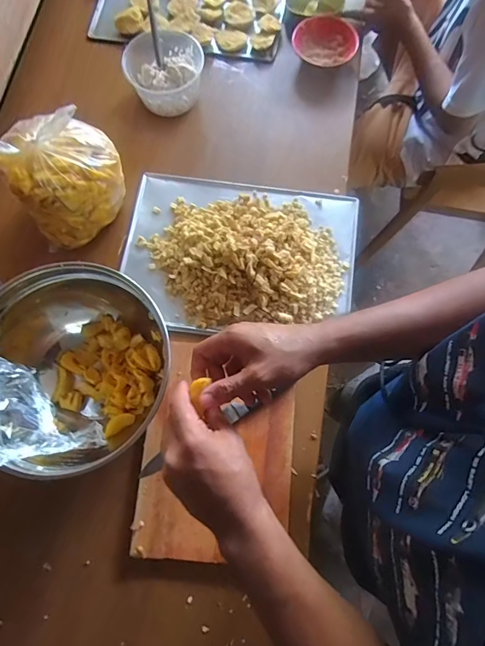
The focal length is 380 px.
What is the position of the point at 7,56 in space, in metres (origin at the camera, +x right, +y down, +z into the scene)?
(-0.532, -0.602, 0.891)

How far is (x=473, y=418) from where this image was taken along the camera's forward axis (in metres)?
0.294

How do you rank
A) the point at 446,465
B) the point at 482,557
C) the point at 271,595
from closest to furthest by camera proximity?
1. the point at 482,557
2. the point at 446,465
3. the point at 271,595

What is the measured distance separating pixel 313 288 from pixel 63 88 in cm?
83.7

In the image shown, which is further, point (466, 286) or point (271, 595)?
point (466, 286)

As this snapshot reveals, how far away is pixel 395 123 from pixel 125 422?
1083 mm

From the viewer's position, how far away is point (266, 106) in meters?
0.904

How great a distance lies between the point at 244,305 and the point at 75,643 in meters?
0.621

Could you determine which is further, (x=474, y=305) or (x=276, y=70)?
(x=276, y=70)

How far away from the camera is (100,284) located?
25.14 inches

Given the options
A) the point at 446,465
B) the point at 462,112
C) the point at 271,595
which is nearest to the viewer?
the point at 446,465

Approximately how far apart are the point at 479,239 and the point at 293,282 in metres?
1.349

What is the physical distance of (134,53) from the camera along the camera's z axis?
0.881 metres

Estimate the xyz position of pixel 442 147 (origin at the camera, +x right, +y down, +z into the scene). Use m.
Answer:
(0.522, -0.457, 1.021)

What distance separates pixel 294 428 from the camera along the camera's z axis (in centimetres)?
67.8

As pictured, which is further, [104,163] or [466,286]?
[104,163]

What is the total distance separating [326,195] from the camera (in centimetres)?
81.5

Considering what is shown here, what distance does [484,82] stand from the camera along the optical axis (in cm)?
84.0

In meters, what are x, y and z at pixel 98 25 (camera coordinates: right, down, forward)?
(-0.355, -0.732, 0.974)

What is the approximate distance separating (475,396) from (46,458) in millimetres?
551

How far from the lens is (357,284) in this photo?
1.614m

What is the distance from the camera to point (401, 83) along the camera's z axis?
1068mm

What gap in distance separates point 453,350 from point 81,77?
1.088 metres
